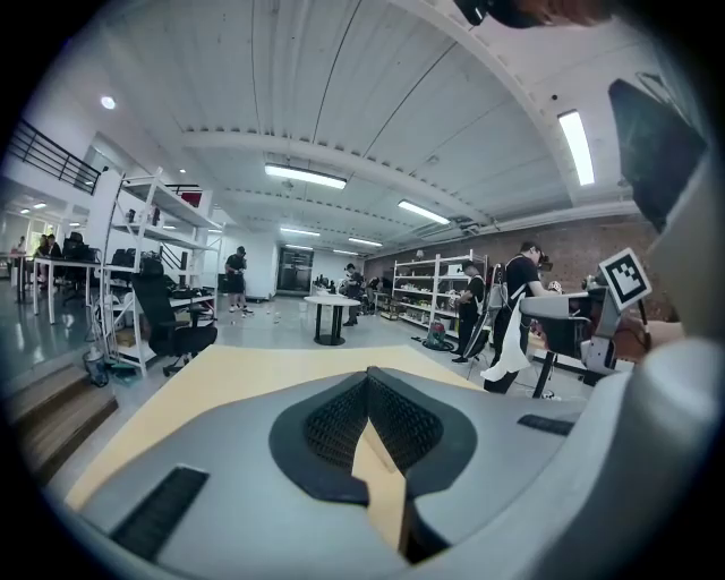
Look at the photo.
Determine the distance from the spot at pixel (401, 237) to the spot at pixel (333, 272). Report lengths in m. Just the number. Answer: 2.51
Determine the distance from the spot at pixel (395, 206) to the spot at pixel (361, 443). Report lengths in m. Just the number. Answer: 3.81
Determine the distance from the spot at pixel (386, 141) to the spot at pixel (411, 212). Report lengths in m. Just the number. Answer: 2.07
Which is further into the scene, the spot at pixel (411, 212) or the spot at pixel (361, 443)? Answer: spot at pixel (411, 212)
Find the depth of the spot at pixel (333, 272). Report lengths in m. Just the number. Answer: 5.71
